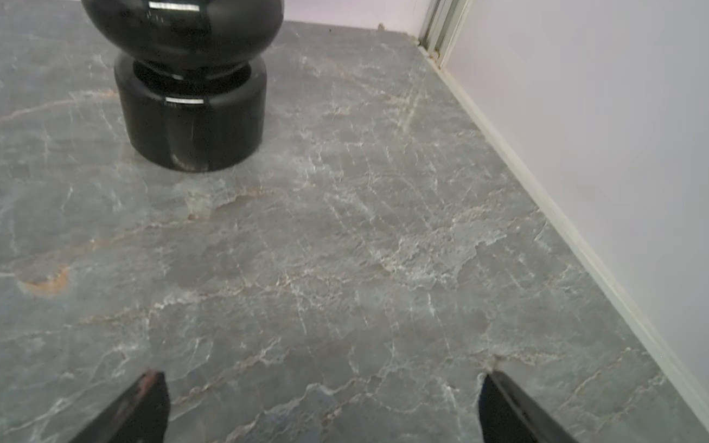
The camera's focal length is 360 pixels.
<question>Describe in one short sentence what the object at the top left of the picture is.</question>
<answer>It is a glossy, dark, rounded object with a cylindrical base, and its top is out of view.</answer>
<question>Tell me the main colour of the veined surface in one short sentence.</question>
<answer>The veined surface is mainly grey.</answer>
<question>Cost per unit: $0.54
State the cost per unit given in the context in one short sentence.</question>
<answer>The cost per unit is $0.54.</answer>
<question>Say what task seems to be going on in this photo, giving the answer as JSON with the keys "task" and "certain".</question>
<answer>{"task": "unclear; the gripper is open over a surface and isn't holding anything", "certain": false}</answer>
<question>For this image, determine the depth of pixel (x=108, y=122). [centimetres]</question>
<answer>23.2cm</answer>
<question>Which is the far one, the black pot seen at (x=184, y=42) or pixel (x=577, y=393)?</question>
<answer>pixel (x=577, y=393)</answer>
